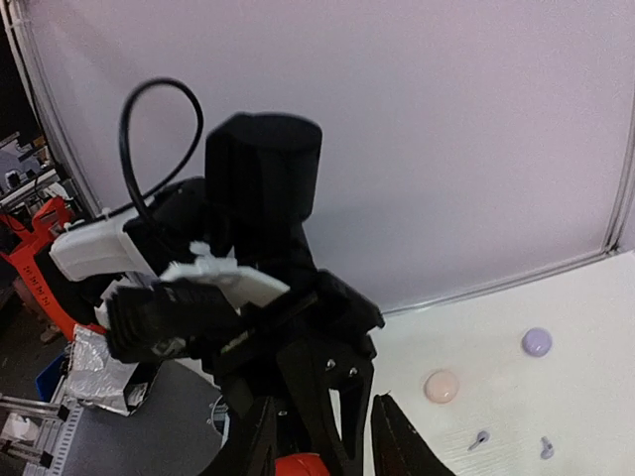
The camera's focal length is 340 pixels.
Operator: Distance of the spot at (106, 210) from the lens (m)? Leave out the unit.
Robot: 0.289
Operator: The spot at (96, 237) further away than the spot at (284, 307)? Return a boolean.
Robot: true
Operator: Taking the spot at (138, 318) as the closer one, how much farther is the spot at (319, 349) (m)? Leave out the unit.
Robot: 0.050
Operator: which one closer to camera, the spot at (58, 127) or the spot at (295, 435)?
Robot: spot at (295, 435)
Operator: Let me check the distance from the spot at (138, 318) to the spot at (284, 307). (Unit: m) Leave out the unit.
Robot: 0.082
